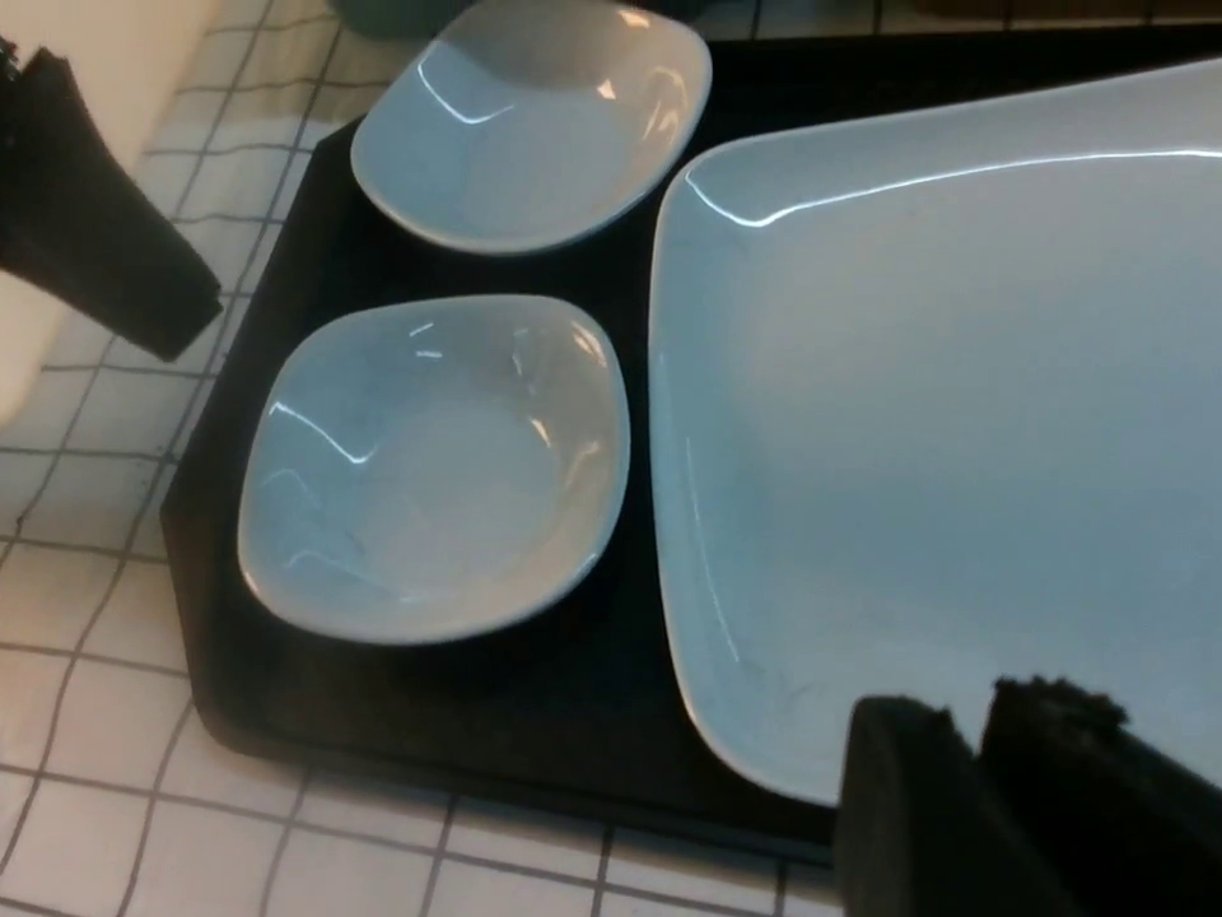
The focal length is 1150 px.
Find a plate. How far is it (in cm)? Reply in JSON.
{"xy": [438, 456], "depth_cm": 41.5}
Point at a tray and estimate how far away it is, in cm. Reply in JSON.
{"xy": [528, 715], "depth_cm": 35.7}
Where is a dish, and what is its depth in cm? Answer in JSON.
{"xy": [987, 316], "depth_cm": 38.5}
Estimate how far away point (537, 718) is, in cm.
35.6
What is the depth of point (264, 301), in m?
0.430
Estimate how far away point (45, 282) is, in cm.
29.8
